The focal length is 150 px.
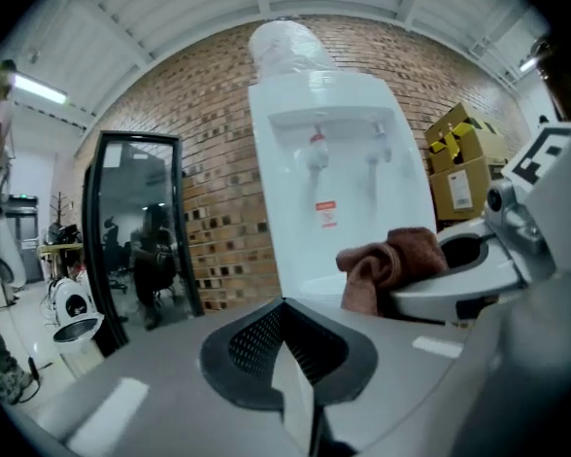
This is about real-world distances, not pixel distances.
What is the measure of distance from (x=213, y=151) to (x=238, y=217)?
0.378 metres

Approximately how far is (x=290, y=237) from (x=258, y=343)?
0.161 meters

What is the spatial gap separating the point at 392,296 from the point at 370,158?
239 mm

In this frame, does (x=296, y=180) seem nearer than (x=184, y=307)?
Yes

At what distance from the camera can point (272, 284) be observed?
2.128 ft

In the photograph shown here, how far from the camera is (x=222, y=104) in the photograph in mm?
634

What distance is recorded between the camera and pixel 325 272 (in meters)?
0.239

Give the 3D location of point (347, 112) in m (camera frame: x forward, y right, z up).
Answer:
(0.211, 0.113, 0.209)

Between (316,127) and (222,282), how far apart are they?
730 mm

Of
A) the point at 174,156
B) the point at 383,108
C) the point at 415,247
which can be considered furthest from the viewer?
the point at 174,156

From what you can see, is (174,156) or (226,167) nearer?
(174,156)

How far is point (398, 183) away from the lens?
22.8cm

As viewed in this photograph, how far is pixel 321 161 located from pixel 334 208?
0.270 ft

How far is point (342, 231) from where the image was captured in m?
0.238

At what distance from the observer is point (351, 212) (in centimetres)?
23.7

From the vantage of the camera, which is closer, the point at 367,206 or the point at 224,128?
the point at 367,206

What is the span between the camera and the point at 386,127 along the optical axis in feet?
0.715

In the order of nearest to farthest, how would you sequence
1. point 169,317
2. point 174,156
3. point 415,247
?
point 415,247, point 169,317, point 174,156

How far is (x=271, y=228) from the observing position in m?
0.216

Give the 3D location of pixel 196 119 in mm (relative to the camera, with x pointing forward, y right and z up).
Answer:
(650, -518, 640)

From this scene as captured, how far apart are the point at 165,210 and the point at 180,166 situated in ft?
0.643

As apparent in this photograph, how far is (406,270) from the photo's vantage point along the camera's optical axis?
9.2 centimetres

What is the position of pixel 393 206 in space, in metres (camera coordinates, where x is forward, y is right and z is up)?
(0.231, 0.198, 0.039)
